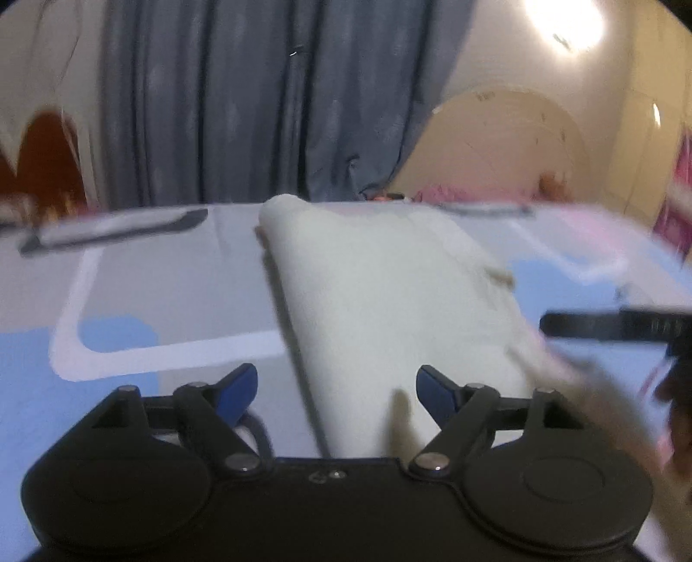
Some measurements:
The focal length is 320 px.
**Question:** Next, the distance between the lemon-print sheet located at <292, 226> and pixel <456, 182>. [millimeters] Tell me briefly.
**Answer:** This photo doesn't show any lemon-print sheet.

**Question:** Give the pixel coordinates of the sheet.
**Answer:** <172, 294>

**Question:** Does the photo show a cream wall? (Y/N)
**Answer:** Y.

